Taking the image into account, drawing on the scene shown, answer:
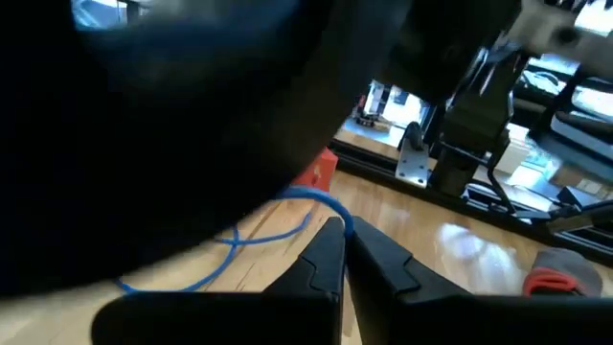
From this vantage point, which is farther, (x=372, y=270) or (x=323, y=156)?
(x=323, y=156)

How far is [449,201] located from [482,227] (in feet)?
0.193

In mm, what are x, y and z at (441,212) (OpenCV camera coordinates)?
(204, 56, 477)

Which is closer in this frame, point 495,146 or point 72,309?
point 72,309

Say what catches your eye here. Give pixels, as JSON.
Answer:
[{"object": "cord", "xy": [328, 202]}]

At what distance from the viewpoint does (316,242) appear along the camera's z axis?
7.9 cm

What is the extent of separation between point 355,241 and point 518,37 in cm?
8.3

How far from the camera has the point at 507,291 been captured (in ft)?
1.165

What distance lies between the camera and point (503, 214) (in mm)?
464

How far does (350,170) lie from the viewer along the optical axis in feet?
1.714

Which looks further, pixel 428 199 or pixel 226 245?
pixel 428 199

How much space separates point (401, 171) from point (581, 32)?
431 mm

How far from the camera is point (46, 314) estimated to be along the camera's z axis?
226mm

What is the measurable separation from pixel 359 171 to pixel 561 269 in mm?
287

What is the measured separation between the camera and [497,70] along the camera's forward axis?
40.4 centimetres

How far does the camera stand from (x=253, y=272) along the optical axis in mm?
302

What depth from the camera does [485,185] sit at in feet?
1.710

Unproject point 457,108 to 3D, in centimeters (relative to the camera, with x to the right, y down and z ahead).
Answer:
(20.6, -9.3, 42.8)
